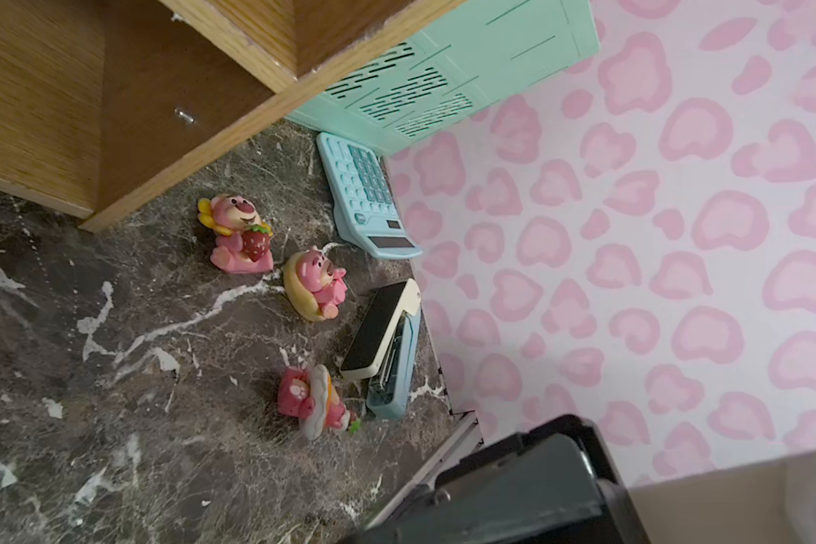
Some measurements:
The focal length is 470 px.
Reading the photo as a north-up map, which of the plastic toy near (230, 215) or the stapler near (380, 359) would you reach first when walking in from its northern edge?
the plastic toy
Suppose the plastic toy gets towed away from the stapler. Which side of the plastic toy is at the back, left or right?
right
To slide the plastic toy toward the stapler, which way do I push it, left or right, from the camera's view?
right
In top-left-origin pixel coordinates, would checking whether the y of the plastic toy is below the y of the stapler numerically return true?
yes
